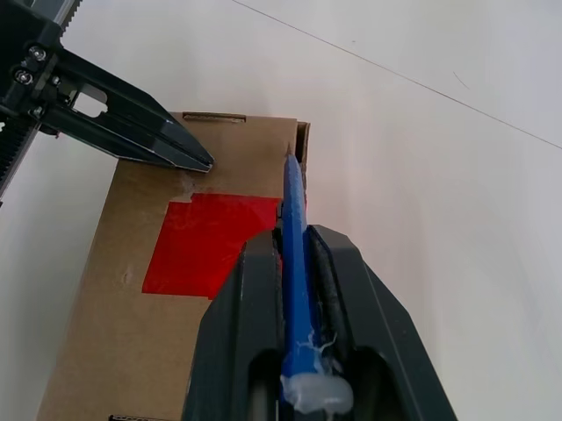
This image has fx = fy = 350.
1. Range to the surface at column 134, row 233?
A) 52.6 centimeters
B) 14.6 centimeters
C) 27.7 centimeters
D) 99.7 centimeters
B
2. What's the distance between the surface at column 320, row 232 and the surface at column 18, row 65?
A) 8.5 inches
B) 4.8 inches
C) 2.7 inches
B
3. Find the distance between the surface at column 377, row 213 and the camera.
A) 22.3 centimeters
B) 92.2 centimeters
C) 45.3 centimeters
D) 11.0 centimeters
A
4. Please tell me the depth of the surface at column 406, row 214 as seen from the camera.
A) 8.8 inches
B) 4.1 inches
A
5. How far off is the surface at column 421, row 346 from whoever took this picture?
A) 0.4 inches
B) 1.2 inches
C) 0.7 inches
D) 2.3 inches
D
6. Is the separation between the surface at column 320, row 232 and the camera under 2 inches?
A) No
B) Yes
A
